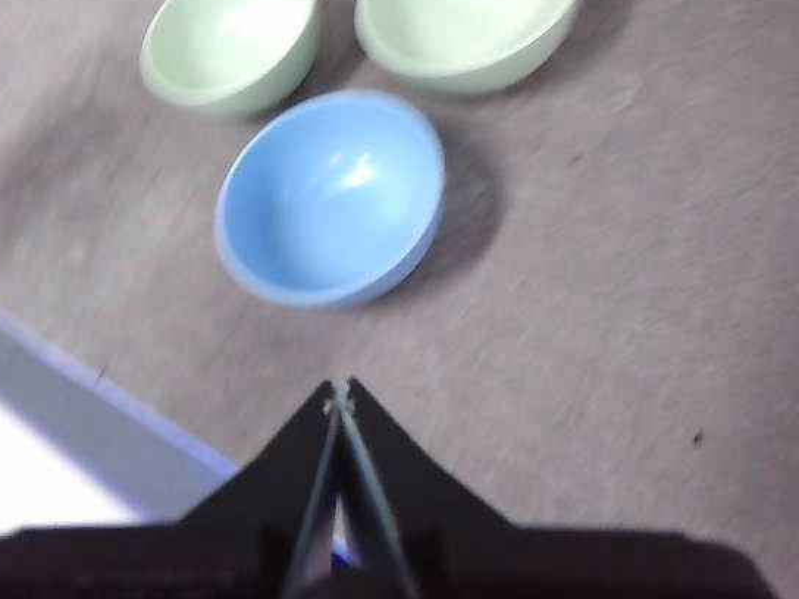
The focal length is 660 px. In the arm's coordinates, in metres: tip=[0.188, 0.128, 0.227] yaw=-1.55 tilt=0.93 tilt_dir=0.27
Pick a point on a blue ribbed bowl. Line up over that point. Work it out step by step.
Blue ribbed bowl: at (329, 200)
Going straight down, the gripper lands at: (480, 545)
Offset right in the picture ≈ -0.077 m
Offset up in the picture ≈ 0.209 m
Picture right, in the arm's axes = (cos(yaw), sin(yaw)) = (cos(-1.55), sin(-1.55)) = (0.021, -1.000)
Picture up, in the arm's axes = (-sin(yaw), cos(yaw)) = (1.000, 0.021)
Move = offset right × picture right + offset up × picture up = -0.077 × (0.021, -1.000) + 0.209 × (1.000, 0.021) = (0.207, 0.081) m
New position = tip + move = (0.188, 0.128) + (0.207, 0.081) = (0.395, 0.209) m
Distance to move = √(0.207² + 0.081²) = 0.222 m
Lined up to begin with (within 0.02 m)? 0.222 ≥ 0.02, so no
